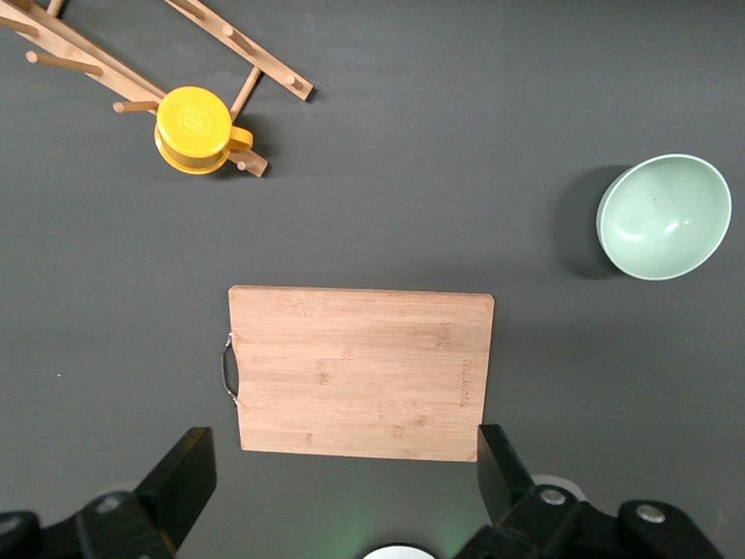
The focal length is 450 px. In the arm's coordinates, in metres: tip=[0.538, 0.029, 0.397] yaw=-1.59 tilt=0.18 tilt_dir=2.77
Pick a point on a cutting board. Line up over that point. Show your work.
Cutting board: at (368, 373)
Where the gripper would land: (387, 251)
Error right in the picture ≈ -0.026 m
Error up in the picture ≈ -0.158 m
Picture right, in the arm's axes = (cos(yaw), sin(yaw)) = (cos(-1.59), sin(-1.59)) = (-0.019, -1.000)
Picture up, in the arm's axes = (-sin(yaw), cos(yaw)) = (1.000, -0.019)
Move = error right × picture right + error up × picture up = -0.026 × (-0.019, -1.000) + (-0.158) × (1.000, -0.019) = (-0.158, 0.029) m
New position = tip + move = (0.538, 0.029) + (-0.158, 0.029) = (0.380, 0.058) m
Length of the move = √((-0.158)² + 0.029²) = 0.161 m
Lined up to begin with (within 0.02 m)? 0.161 ≥ 0.02, so no
